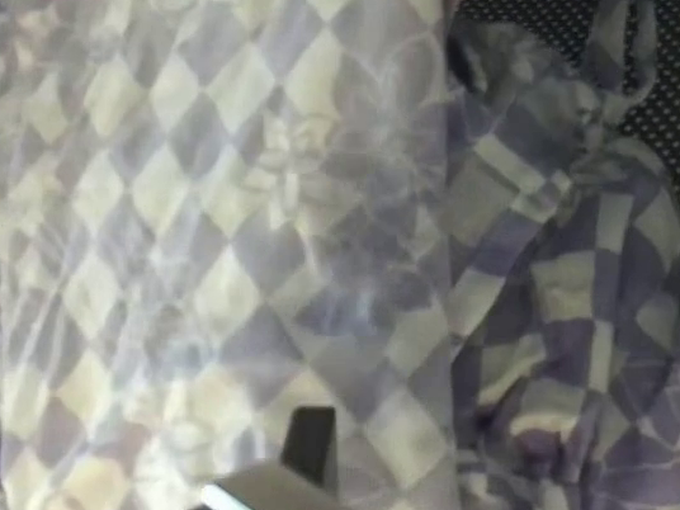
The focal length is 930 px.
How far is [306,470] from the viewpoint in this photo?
13.1 centimetres

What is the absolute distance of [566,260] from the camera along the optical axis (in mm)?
185

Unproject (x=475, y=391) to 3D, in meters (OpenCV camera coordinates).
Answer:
(0.027, 0.027, 0.182)

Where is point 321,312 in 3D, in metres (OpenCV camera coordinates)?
(-0.003, 0.011, 0.175)

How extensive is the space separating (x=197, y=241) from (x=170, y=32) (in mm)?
47

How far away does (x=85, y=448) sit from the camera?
0.669ft

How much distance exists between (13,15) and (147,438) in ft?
0.415

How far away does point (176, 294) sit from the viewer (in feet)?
0.624

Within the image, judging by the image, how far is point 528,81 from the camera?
0.671 ft

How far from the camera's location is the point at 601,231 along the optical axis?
0.188 metres

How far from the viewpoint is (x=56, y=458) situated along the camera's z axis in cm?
20.8

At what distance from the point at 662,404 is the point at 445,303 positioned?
47mm

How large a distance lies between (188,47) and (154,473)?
0.291 feet

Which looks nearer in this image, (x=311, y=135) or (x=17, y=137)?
(x=311, y=135)

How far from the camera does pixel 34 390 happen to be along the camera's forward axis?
21.1 cm

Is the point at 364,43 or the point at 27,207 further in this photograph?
the point at 27,207

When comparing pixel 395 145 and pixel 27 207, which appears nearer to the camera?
pixel 395 145

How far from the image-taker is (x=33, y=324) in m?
0.215

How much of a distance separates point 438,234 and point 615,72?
0.257 ft

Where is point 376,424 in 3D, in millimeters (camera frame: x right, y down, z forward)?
(7, 31, 171)

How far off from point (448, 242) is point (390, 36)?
0.040 metres
